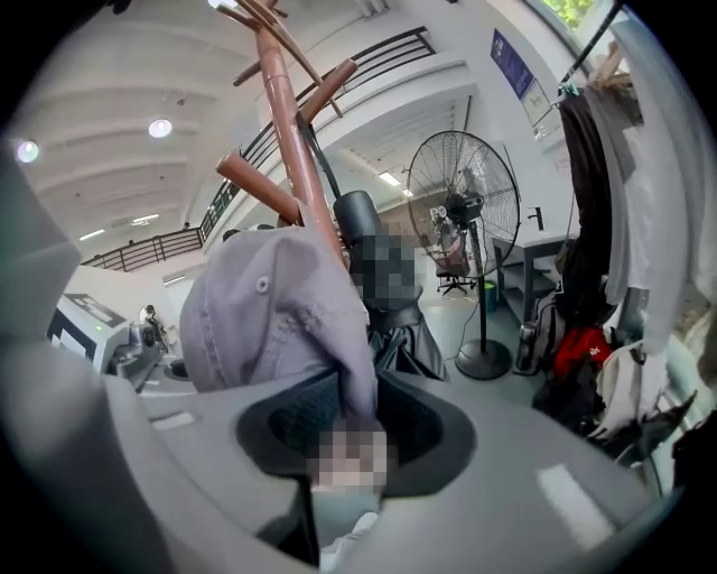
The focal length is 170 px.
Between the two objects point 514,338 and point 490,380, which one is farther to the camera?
point 514,338

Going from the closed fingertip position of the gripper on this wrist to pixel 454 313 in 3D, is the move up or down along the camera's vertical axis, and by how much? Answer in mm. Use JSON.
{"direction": "down", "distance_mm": 263}

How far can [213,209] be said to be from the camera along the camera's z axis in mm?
3826

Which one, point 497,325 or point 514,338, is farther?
point 497,325

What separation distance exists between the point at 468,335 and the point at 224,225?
527.0 cm

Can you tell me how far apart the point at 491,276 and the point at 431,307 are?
1.001 metres

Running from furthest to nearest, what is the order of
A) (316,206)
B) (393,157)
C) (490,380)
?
1. (393,157)
2. (490,380)
3. (316,206)

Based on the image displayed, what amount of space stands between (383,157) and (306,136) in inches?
145.66

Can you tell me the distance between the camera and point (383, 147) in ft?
8.223

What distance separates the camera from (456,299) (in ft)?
7.670

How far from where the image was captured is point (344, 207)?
0.144 metres

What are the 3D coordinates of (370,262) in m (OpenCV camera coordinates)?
(0.010, -0.021, 0.147)

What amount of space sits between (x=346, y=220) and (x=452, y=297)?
279.0cm

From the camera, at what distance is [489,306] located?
1.506 metres

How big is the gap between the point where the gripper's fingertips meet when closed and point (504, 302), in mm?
2070

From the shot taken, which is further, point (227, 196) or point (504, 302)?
point (227, 196)

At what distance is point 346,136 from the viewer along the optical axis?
1.663 m

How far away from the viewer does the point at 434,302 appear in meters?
2.573

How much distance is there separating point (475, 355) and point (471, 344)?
141 millimetres

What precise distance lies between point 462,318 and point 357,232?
1.944m

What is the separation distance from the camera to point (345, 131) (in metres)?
1.606

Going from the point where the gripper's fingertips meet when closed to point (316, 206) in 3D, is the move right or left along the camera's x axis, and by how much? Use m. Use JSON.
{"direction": "left", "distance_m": 0.032}

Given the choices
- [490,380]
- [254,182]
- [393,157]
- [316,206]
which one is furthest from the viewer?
[393,157]

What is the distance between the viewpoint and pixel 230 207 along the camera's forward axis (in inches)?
119.67

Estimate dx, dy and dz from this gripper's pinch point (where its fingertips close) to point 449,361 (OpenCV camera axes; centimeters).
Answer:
(69.1, 50.8, 102.9)

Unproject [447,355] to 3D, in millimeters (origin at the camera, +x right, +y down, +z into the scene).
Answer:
(694, 540, 1195)

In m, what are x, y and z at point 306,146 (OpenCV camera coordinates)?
(-0.052, -0.139, 0.135)
